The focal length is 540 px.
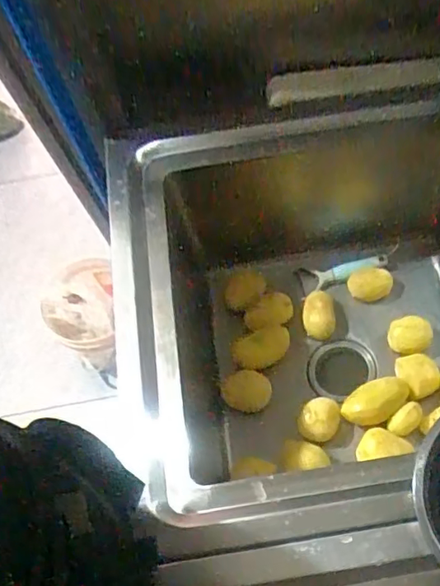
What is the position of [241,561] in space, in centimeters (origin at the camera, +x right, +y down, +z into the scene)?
(1.6, 27.7, 51.7)

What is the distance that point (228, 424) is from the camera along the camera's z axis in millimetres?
868

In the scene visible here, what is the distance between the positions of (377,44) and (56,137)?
0.502m

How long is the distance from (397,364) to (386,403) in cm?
8.3

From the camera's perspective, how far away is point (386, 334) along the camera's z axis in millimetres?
882

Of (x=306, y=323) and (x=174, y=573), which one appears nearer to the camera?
(x=174, y=573)

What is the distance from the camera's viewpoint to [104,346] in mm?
1440

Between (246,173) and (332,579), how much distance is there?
613mm

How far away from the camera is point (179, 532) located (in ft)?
1.799

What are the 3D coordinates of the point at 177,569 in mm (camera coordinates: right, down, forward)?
(-50, 284, 524)

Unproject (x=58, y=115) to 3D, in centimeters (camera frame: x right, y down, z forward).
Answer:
(-21.3, -22.5, 96.1)

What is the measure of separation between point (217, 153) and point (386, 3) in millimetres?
276

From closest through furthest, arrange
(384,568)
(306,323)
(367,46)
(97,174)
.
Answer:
1. (384,568)
2. (367,46)
3. (306,323)
4. (97,174)

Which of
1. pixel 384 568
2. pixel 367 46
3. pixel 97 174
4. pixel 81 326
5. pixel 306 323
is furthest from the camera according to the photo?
pixel 81 326

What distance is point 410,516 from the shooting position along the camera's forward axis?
1.644 ft

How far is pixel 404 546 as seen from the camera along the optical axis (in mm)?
485

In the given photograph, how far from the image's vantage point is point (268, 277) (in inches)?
39.37

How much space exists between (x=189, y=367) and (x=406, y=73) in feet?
1.783

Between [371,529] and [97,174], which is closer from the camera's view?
[371,529]

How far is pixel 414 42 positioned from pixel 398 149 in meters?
0.125

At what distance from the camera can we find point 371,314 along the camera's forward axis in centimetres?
91.6

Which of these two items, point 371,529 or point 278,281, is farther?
point 278,281

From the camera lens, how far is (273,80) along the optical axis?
35.09 inches
